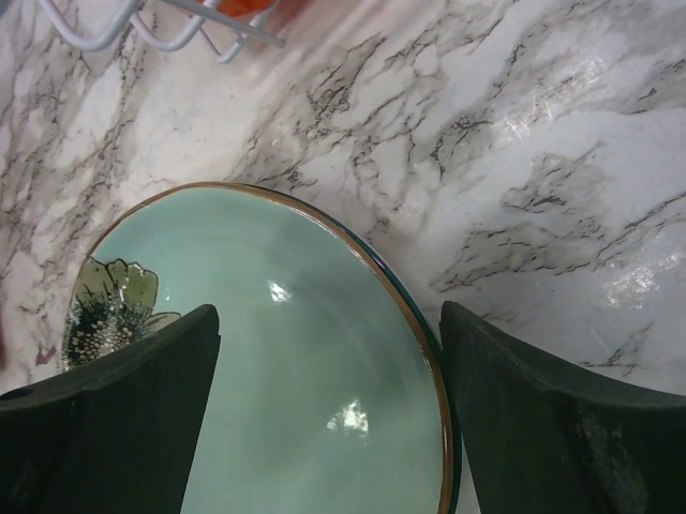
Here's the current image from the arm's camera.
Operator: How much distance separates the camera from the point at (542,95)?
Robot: Approx. 14.4 centimetres
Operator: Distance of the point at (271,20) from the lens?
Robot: Approx. 18.1 centimetres
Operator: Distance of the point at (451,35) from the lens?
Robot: Approx. 15.3 centimetres
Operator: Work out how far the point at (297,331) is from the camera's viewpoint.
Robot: Approx. 17.7 centimetres
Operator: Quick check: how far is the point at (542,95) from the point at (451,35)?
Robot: Approx. 4.0 centimetres
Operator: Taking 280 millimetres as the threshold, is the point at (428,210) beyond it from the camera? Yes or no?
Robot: No
